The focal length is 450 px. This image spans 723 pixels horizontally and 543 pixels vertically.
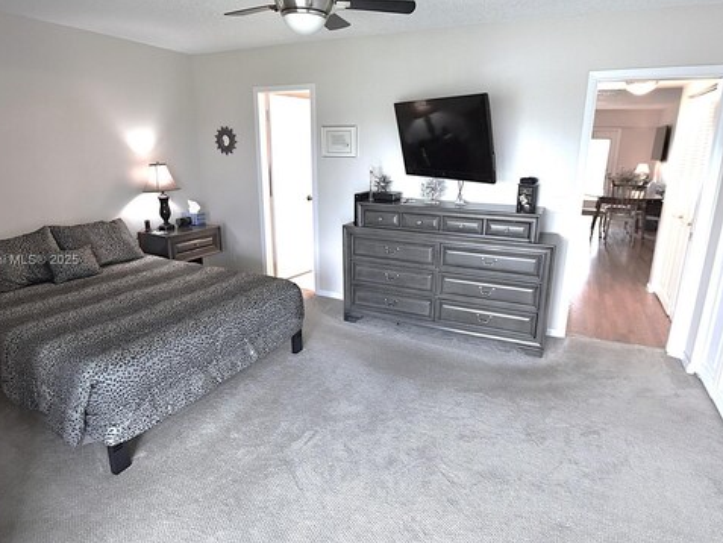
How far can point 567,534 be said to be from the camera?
1.87 metres

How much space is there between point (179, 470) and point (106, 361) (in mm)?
642

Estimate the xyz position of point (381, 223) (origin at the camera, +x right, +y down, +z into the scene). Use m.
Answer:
(0.17, -0.40, 3.74)

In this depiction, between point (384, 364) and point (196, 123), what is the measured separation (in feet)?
11.2

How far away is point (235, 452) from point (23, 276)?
2105mm

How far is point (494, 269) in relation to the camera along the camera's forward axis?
3330 millimetres

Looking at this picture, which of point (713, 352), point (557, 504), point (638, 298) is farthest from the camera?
point (638, 298)

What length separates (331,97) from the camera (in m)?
4.13

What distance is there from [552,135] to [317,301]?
263 cm

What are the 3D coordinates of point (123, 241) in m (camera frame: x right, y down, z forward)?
(-2.05, -0.26, 3.92)

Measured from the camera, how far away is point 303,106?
5.15 m

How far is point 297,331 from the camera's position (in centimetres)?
336

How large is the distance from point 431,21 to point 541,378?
275 cm

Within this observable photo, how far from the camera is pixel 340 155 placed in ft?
13.9

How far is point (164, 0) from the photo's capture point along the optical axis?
2.95 m

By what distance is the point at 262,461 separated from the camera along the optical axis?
7.58 ft

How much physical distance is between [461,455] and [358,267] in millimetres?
1902

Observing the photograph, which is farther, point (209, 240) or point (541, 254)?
point (209, 240)

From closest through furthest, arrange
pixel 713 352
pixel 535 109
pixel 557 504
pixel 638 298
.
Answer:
1. pixel 557 504
2. pixel 713 352
3. pixel 535 109
4. pixel 638 298

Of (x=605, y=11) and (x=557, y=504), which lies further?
(x=605, y=11)

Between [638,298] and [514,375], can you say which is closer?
[514,375]

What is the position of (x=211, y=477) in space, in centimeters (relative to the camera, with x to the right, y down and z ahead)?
(-72, 99, 221)

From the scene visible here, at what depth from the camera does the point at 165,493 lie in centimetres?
211
